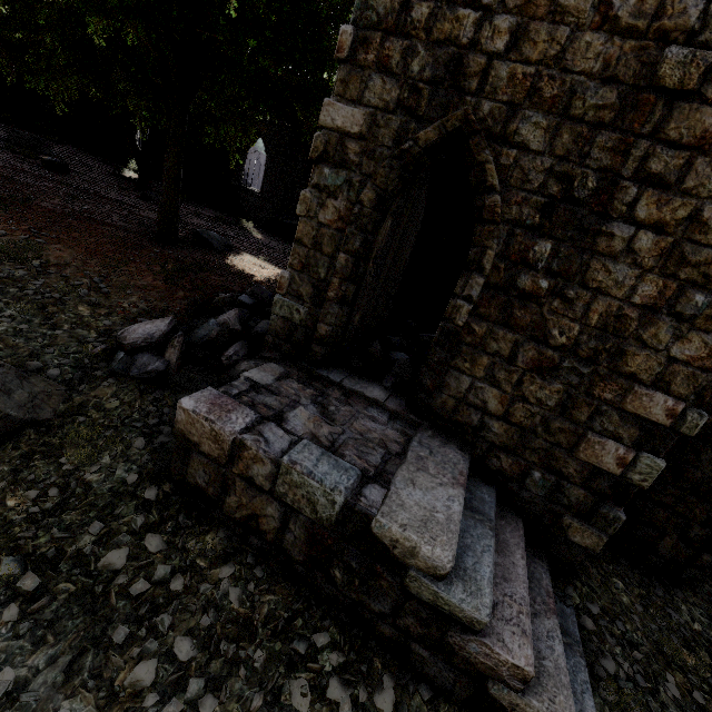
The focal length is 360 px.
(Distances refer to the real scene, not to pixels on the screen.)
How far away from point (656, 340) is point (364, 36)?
17.7ft

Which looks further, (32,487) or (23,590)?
(32,487)

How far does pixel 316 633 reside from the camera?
378 cm

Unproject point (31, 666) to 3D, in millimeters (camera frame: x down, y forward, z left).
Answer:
(2617, 2996, 2729)

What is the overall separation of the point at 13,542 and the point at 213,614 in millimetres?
2156

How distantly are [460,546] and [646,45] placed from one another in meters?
5.74

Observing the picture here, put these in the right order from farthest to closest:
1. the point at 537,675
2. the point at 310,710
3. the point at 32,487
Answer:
the point at 32,487
the point at 537,675
the point at 310,710

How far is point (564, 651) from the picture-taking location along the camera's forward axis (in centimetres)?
431

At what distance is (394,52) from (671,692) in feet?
28.9

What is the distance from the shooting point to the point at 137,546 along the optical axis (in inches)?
155

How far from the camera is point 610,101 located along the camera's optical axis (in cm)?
397

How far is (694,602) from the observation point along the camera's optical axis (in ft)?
18.6

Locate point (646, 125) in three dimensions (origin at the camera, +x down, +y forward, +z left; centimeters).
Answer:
(-253, 391, -319)

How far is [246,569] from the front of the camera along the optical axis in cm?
409

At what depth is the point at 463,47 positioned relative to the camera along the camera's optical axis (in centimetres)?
434

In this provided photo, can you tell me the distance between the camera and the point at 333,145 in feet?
17.0

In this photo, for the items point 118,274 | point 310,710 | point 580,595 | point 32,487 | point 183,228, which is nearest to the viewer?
point 310,710

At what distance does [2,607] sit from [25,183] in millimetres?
12001

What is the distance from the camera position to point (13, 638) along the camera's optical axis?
3090 millimetres

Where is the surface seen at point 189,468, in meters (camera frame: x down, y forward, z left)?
(1.40, 4.40, 2.05)

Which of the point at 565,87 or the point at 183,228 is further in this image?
the point at 183,228

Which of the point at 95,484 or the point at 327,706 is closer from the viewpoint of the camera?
the point at 327,706

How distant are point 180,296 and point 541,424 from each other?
751cm
